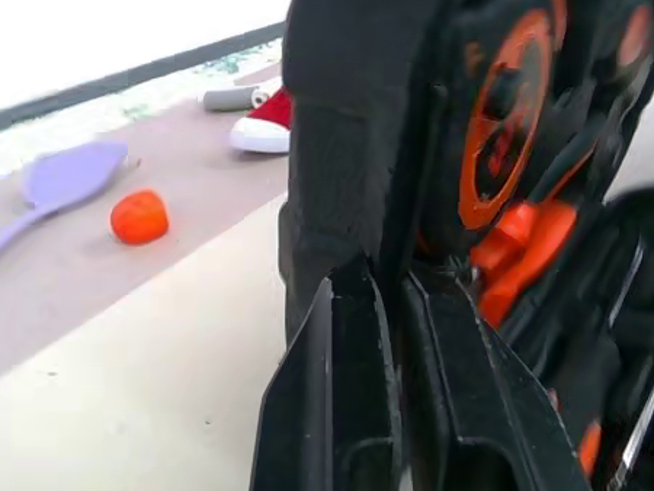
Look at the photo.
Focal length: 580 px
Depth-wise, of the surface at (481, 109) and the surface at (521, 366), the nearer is the surface at (521, 366).
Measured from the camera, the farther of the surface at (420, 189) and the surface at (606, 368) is the surface at (606, 368).
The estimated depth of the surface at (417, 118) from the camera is 8 cm.
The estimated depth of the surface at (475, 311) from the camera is 8 cm.
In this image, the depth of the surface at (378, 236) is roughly 9 cm.
